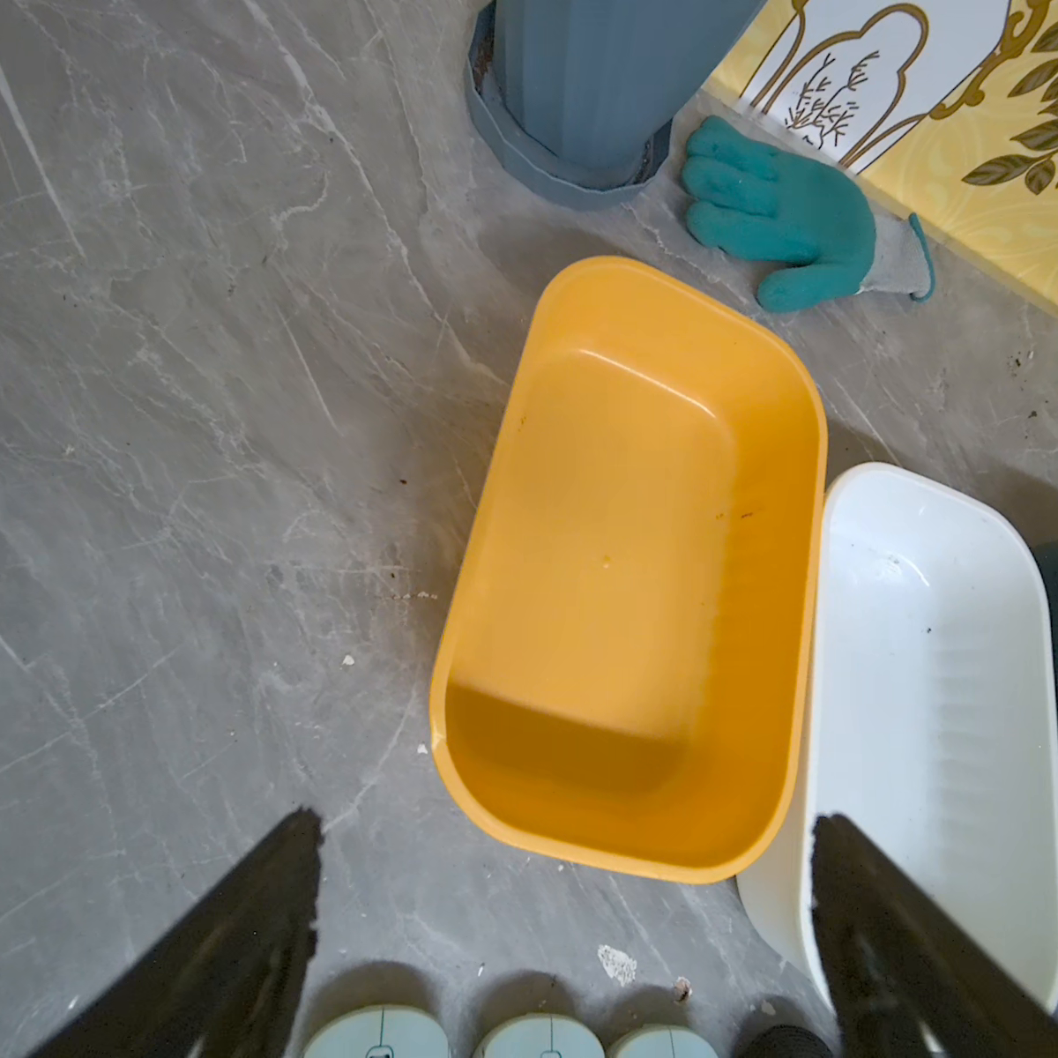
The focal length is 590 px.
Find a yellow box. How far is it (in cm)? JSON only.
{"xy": [629, 569], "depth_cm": 31.8}
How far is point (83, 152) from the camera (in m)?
0.27
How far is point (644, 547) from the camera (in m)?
0.32
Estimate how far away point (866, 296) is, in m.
0.44
